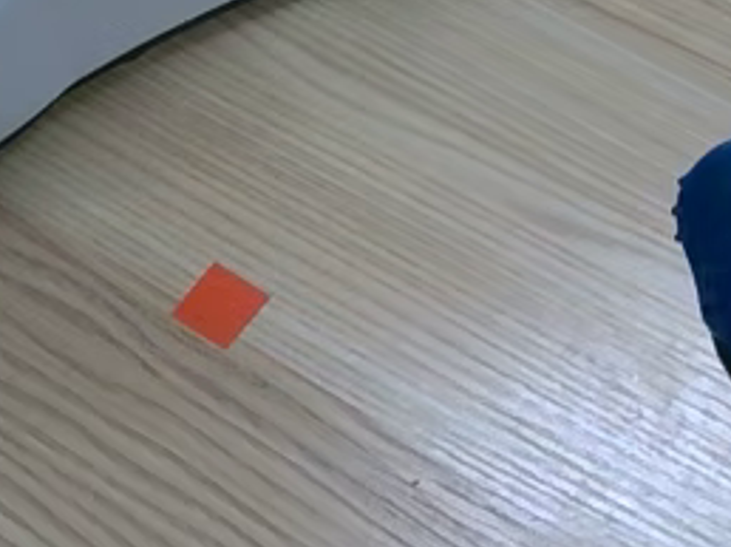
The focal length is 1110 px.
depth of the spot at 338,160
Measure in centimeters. 33.7 centimeters
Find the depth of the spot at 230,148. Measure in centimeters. 33.6 centimeters
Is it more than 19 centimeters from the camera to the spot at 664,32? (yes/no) yes
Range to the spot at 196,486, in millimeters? 291 millimeters
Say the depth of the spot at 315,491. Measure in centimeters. 29.4 centimeters
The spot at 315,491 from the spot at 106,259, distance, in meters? 0.088 meters
